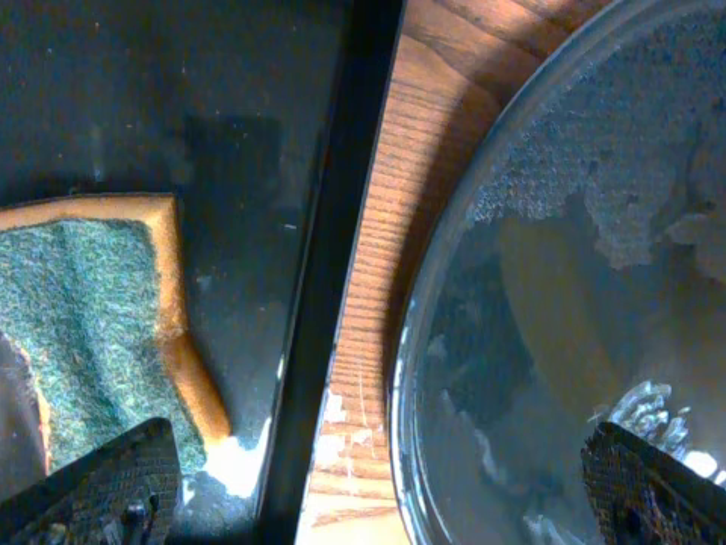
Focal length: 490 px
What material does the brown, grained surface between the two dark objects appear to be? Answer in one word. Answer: Wood
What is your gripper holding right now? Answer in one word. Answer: Nothing
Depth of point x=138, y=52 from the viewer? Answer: ~6.1 in
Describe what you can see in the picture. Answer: A green cloth or sponge with orange-brown edges lies on a flat black surface with a raised rim, next to a large round dark dish with wet-looking patches on a wooden table.
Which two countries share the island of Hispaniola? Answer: Haiti and the Dominican Republic
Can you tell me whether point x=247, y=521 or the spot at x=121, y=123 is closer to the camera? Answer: the spot at x=121, y=123
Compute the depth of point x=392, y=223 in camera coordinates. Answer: ~7.4 in
